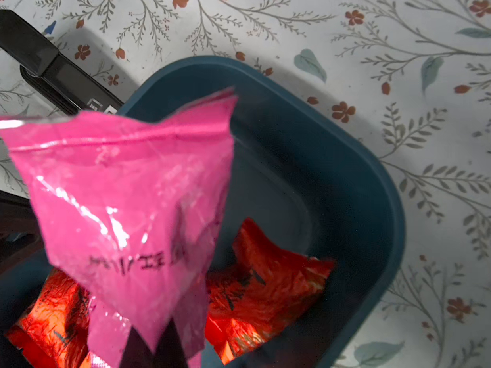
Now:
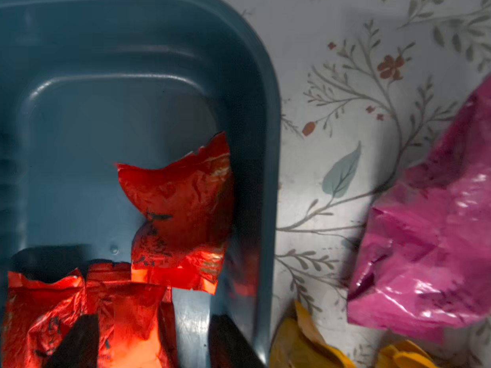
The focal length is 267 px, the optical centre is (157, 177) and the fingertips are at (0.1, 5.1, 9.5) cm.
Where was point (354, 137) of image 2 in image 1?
[401, 334]
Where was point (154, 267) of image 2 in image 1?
[208, 305]
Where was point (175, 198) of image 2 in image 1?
[274, 275]
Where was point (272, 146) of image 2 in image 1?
[367, 305]
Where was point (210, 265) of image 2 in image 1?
[246, 340]
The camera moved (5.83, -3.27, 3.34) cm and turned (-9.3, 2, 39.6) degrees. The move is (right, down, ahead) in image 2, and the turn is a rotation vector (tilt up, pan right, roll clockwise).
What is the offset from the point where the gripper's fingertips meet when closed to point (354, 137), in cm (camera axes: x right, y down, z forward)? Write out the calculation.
Match in image 1: (401, 334)
Lens distortion: small, but non-square pixels can throw off triangulation
Depth: about 15.5 cm
Right of the camera = (x - centre x) * depth / focal length = (354 - 157) * 15.5 / 267 = 11.4 cm
Down from the camera = (y - centre y) * depth / focal length = (137 - 177) * 15.5 / 267 = -2.3 cm
Offset = (right, down, depth) - fingertips = (11.4, -2.3, 15.5) - (0.1, 5.1, 9.5) = (11.3, -7.4, 6.0) cm
Between the fingers? no
